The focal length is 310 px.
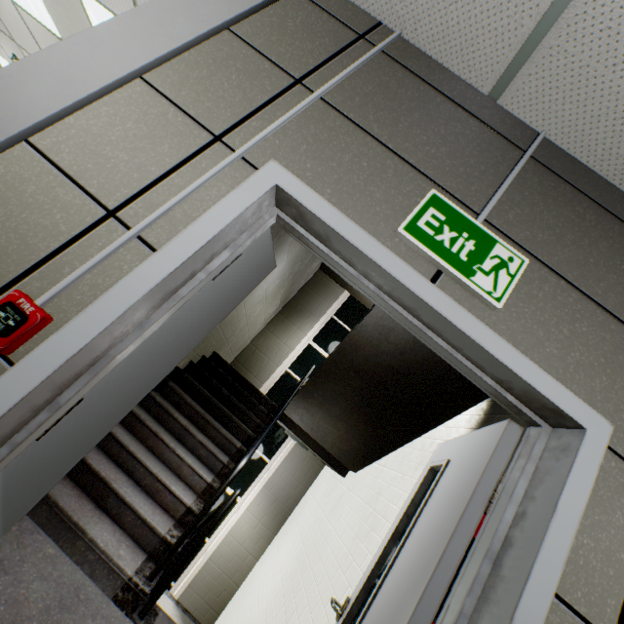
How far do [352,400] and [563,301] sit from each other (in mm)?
3229

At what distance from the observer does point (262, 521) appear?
241 inches

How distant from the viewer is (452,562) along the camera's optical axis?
109 centimetres

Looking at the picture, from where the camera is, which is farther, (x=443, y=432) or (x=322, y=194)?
(x=443, y=432)

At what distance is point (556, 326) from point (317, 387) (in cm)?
347

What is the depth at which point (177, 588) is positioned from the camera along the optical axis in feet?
18.5

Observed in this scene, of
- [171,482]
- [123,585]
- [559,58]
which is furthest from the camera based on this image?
[171,482]

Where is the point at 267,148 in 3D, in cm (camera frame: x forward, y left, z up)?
(126, 18, 66)

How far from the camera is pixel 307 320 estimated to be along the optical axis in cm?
760

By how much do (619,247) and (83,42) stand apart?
2412mm

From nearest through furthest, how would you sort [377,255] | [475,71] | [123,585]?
[377,255]
[475,71]
[123,585]

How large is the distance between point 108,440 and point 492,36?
12.6 feet

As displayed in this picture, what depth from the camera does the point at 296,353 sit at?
746 cm

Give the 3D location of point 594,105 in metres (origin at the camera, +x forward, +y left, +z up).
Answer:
(1.35, -1.22, 0.89)

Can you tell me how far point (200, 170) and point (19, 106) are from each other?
65 centimetres

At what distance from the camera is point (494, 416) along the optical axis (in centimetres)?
293

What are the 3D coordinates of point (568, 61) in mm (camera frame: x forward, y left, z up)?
(1306, -1075, 1047)

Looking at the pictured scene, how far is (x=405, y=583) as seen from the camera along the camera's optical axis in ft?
4.03

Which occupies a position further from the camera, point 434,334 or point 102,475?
point 102,475

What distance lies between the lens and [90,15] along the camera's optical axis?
3.28 metres

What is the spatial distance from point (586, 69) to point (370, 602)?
97.8 inches

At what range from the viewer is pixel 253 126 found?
1282 millimetres

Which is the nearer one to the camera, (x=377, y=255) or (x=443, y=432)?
(x=377, y=255)
